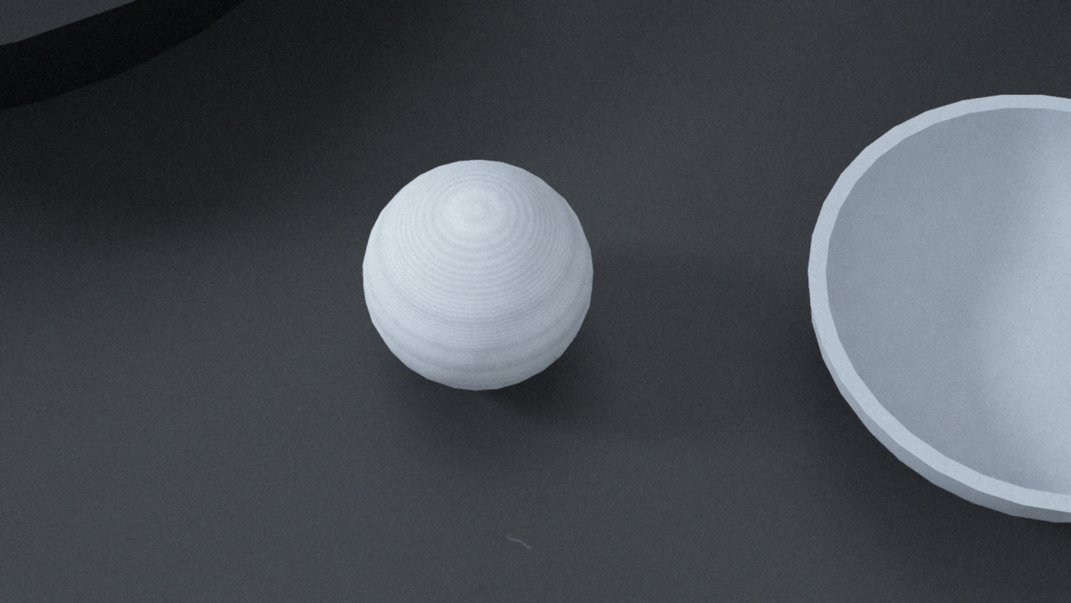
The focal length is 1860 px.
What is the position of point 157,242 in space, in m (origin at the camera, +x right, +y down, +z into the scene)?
(-0.071, -0.011, 0.351)

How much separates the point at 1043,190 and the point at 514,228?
105mm

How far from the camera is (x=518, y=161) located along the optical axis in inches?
14.20

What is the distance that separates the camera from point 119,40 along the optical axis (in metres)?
0.345

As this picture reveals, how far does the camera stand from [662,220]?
0.353 metres

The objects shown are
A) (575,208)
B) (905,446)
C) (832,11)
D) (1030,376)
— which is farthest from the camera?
(832,11)

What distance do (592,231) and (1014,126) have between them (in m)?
0.080

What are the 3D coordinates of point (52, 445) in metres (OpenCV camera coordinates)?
(-0.085, 0.025, 0.328)

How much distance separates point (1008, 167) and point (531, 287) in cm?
9.9

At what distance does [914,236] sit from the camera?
1.123 ft

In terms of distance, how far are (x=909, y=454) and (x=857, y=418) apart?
1.21 inches

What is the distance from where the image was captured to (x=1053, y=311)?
33.8 centimetres

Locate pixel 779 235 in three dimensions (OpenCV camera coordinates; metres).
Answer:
(0.046, -0.012, 0.352)

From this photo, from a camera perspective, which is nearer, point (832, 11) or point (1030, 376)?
point (1030, 376)

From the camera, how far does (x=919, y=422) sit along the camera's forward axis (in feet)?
1.063

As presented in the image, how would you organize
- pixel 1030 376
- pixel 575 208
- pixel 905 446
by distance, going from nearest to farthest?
pixel 905 446
pixel 1030 376
pixel 575 208

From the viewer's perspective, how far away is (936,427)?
12.77 inches

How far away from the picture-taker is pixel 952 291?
34.0 centimetres

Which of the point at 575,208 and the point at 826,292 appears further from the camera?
the point at 575,208

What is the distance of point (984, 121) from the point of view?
338 millimetres

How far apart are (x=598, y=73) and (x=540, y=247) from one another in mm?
76

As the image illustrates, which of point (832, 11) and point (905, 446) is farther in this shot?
point (832, 11)

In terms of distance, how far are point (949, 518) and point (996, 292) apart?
0.045 m
